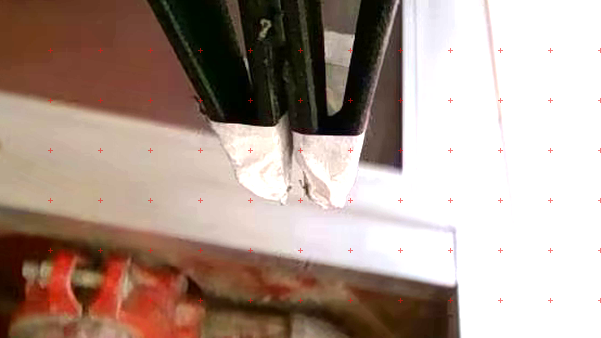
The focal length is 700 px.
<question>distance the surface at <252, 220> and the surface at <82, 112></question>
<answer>117mm.</answer>
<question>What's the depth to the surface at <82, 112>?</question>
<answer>413mm.</answer>
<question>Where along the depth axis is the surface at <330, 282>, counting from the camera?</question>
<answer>418mm.</answer>
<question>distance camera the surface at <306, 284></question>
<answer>421mm.</answer>
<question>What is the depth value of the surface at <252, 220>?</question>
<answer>390mm.</answer>
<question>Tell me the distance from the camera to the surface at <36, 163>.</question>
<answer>387mm.</answer>
